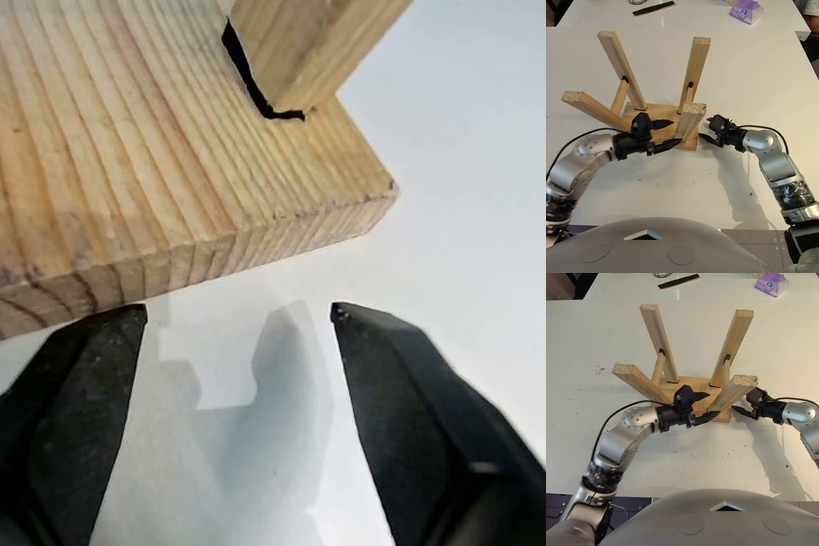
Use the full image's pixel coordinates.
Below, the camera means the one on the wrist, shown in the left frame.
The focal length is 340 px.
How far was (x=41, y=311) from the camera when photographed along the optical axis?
0.271ft

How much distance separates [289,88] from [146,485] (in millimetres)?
120

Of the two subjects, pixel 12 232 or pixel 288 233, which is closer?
pixel 12 232

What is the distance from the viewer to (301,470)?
0.10 m

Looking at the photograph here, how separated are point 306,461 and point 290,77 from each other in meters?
0.11

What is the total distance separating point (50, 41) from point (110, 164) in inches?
1.94

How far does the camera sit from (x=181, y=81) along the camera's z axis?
0.11 metres

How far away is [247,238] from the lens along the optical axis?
101 millimetres

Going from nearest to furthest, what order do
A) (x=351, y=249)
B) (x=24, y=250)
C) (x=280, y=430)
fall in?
(x=24, y=250), (x=280, y=430), (x=351, y=249)

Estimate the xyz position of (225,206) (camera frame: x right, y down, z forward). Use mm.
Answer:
(-13, -19, 98)

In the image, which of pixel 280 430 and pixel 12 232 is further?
pixel 280 430

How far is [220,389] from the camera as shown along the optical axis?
0.10 meters

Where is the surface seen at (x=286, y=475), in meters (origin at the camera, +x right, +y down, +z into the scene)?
(0.004, 0.057, 0.094)

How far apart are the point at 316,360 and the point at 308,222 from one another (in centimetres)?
4.5

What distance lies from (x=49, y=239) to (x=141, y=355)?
0.128ft

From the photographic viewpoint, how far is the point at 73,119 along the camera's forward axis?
9.3 cm

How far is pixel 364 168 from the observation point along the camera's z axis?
12.5cm

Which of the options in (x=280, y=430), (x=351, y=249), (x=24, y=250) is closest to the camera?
(x=24, y=250)

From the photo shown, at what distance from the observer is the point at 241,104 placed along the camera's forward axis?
119mm

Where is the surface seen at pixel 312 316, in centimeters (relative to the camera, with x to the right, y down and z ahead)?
(1.3, 1.5, 11.9)

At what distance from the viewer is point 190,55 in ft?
0.40

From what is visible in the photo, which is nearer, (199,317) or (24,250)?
(24,250)

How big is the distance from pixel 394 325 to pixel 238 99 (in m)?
0.09
